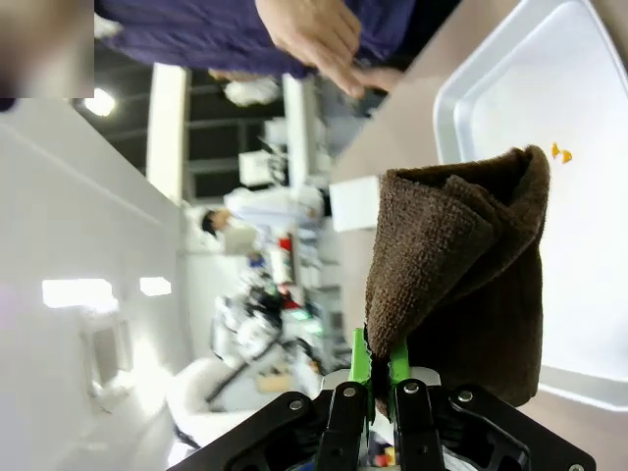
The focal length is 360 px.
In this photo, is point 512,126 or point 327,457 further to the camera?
point 512,126

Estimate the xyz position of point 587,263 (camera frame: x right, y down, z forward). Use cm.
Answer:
(24.0, 1.5, 24.2)

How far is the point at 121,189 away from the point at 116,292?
3.789 ft

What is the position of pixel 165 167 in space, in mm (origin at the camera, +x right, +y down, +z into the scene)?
(-2563, -1414, 5962)

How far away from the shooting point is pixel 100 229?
297.8cm

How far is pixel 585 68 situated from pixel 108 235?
369.5 cm

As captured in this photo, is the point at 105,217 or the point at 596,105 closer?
the point at 596,105

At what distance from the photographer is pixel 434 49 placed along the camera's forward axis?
452mm

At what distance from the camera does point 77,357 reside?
7.438 feet

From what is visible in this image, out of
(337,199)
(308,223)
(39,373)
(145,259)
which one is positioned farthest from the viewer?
(145,259)

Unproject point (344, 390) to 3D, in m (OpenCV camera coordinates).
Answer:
(0.011, 0.044, 0.103)

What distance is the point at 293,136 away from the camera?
2.10 m

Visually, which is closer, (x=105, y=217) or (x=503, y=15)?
(x=503, y=15)

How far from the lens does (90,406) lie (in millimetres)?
2287

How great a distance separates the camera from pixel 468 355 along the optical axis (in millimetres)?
132

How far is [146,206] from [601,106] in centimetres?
487.7

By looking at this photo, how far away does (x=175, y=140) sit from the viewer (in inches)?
235.32

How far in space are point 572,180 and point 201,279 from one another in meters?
6.08

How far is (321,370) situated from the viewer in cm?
246.3

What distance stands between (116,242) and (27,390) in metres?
2.03

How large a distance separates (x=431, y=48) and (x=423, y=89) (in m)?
0.07

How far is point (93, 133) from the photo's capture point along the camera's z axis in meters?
2.84

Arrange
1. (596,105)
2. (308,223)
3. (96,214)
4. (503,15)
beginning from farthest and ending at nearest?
(96,214) → (308,223) → (503,15) → (596,105)
